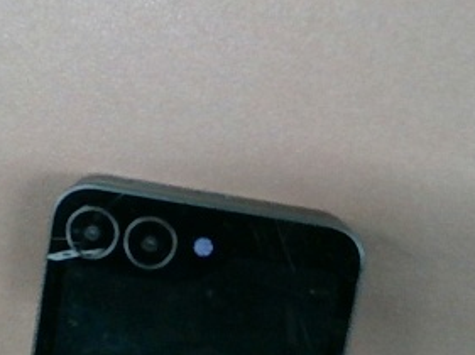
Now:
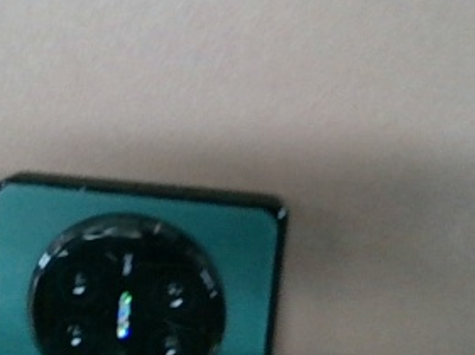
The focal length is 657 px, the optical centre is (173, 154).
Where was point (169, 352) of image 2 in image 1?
moved
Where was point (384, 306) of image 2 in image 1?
[430, 203]
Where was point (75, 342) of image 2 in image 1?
moved
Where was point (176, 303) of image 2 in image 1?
moved
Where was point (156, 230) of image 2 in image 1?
moved
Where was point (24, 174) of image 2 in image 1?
moved
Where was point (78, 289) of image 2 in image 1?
moved
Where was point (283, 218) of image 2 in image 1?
moved
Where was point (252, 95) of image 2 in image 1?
out of view
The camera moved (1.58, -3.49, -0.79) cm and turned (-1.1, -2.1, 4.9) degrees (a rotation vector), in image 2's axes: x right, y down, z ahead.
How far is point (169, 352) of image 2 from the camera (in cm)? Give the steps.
In image 1: it moved, so can't triangulate
Depth: about 15.0 cm
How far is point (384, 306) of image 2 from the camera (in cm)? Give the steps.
In image 1: (430, 203)
Lens distortion: small
Without the rotation = (430, 203) rotated by (1.1, 2.1, -4.9) degrees = (461, 168)
Shift in y = 168 - 306 = -138 px
Pixels from centre = 168 - 154 = 14 px
Depth = (focal length * move down - pixels from centre * move ahead) / shift = (657 * (-3.49) - 14 * (-0.79)) / (-138) = (-2292.93 - (-11.06)) / (-138) = -2281.87 / (-138) = 16.5 cm
